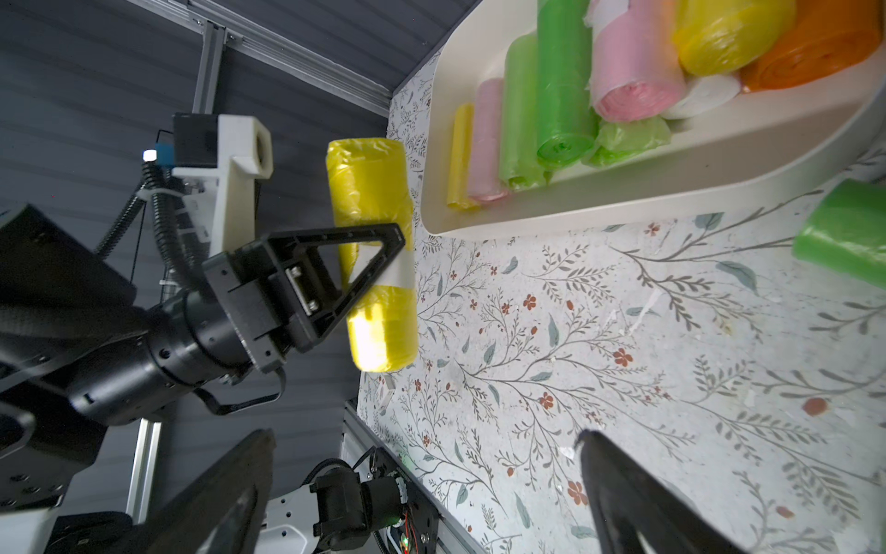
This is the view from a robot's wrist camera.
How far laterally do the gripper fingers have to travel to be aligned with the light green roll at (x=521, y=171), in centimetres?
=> 9.2 cm to the right
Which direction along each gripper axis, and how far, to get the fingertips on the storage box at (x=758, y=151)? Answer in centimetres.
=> 21.6 cm to the right, 6.3 cm up and 15.6 cm forward
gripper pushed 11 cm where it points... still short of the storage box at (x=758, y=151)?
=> yes
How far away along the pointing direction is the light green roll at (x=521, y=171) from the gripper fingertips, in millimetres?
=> about 266 mm
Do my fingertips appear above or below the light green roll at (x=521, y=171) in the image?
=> below
